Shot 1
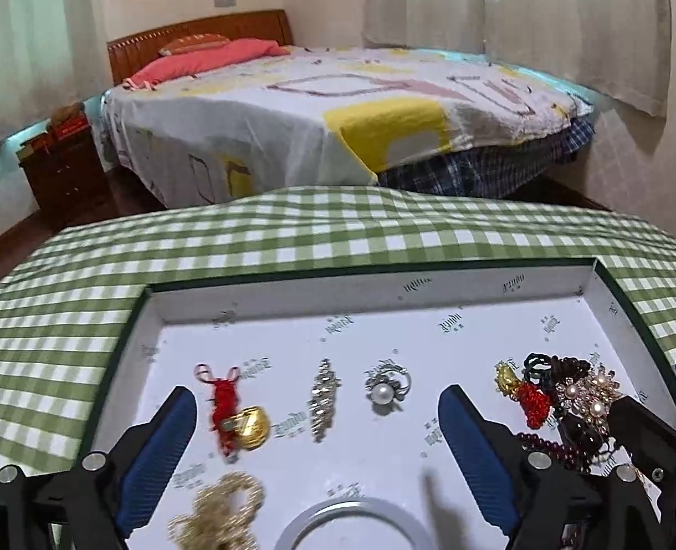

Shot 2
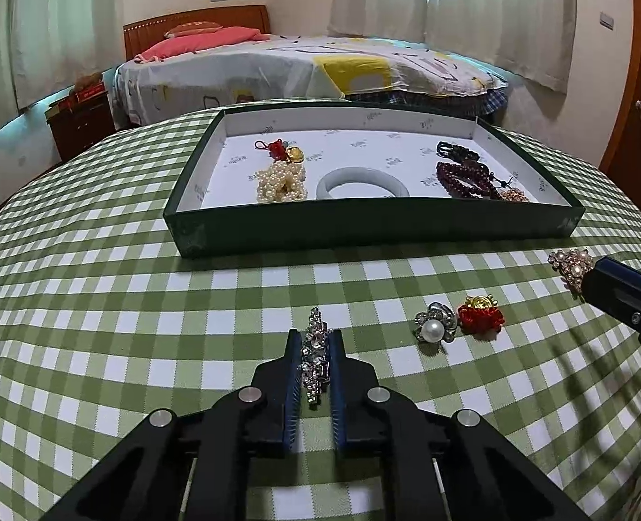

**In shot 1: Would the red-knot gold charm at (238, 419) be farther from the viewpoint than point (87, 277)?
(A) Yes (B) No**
B

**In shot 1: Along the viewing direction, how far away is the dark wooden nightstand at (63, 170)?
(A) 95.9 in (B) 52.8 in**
B

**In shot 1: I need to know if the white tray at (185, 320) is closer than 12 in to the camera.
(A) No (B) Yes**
B

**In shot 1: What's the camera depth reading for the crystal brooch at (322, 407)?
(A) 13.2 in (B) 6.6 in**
B

